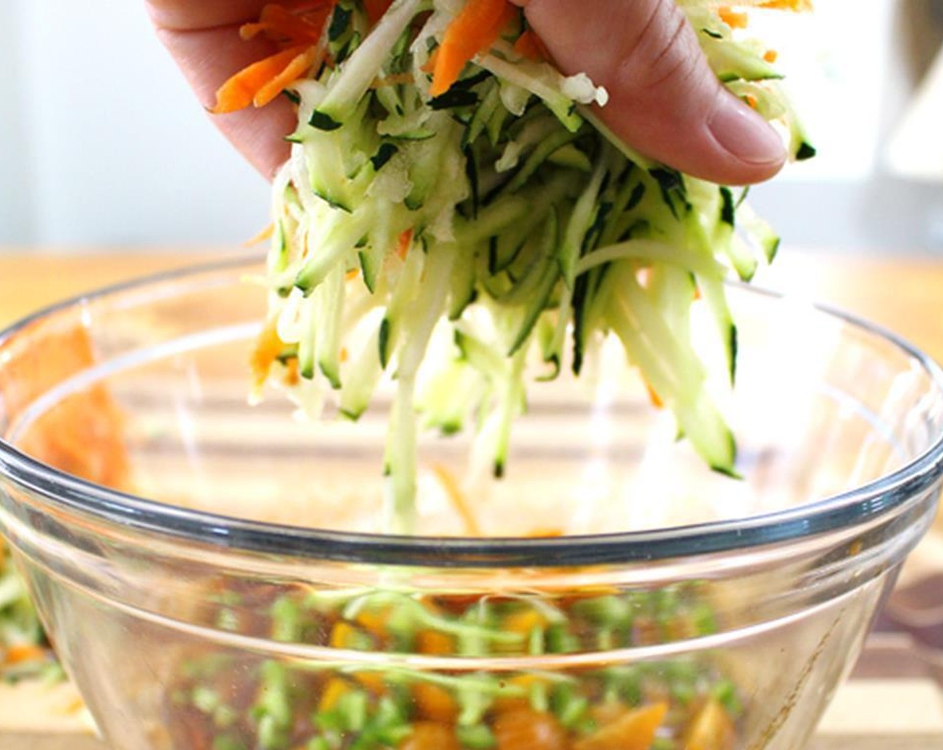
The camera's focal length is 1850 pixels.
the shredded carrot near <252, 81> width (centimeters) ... 0.5
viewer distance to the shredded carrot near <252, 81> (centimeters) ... 34.5
